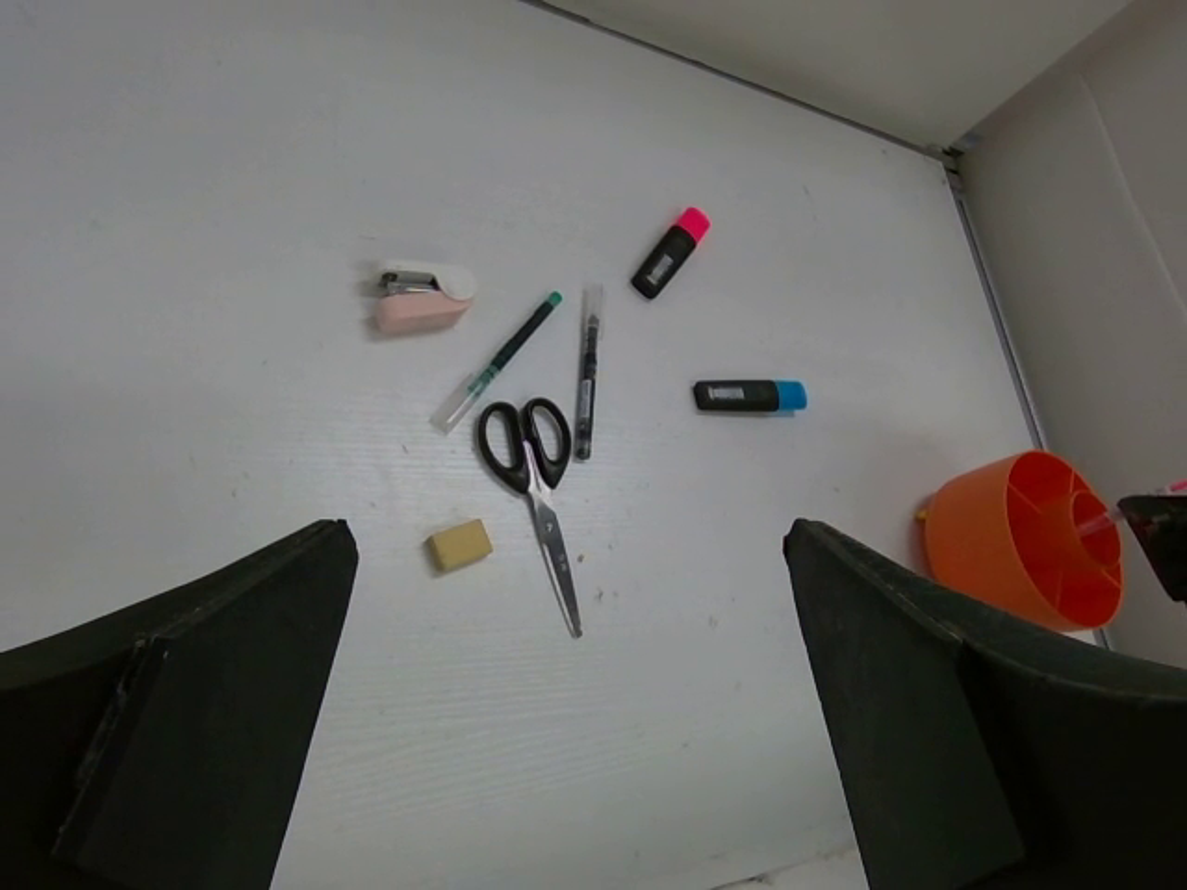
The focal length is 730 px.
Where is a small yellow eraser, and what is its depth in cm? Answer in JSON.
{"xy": [464, 546], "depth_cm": 42.4}
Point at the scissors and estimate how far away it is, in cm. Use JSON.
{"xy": [533, 471], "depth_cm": 47.0}
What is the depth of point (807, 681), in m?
0.527
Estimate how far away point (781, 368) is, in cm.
62.2
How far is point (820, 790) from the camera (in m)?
0.500
